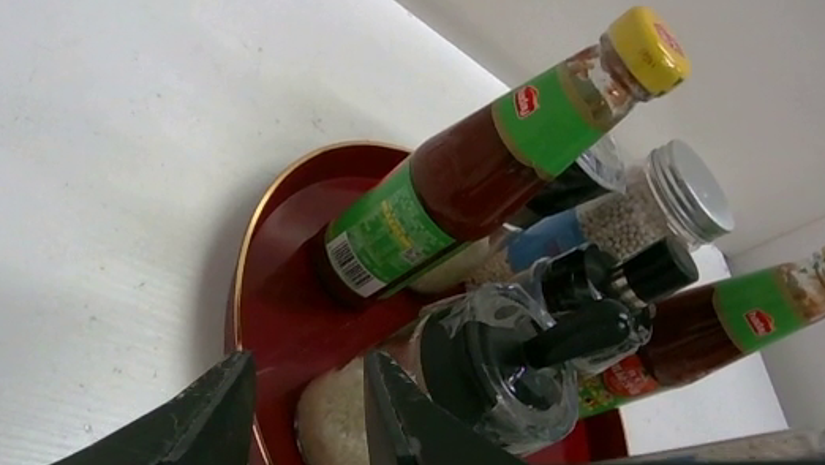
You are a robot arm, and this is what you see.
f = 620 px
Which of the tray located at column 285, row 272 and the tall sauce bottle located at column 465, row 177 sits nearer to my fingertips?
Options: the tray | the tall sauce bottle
the tall sauce bottle
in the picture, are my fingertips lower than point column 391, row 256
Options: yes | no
yes
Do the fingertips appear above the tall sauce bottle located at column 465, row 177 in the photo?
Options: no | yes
no
